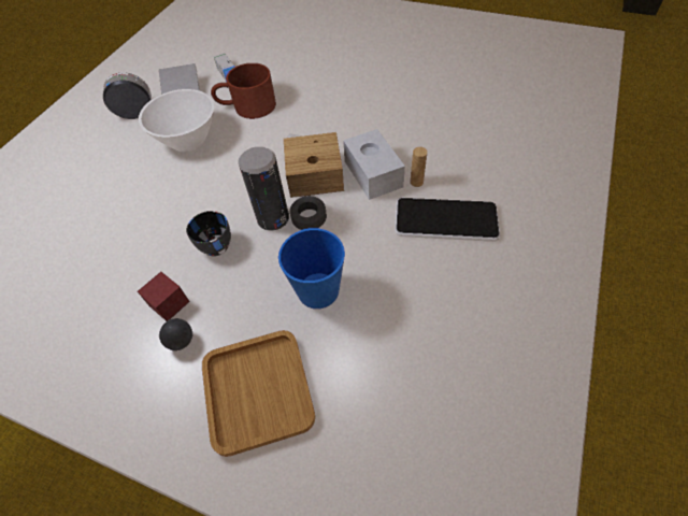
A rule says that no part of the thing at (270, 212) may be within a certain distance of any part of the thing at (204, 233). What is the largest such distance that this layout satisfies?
42 millimetres

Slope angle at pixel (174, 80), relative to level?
20 deg

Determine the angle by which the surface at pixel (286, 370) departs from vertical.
90 deg

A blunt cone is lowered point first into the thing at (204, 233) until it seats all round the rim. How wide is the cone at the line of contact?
58 millimetres

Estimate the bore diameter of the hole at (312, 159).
19 millimetres

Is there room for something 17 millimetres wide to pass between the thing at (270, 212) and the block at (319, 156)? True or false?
true

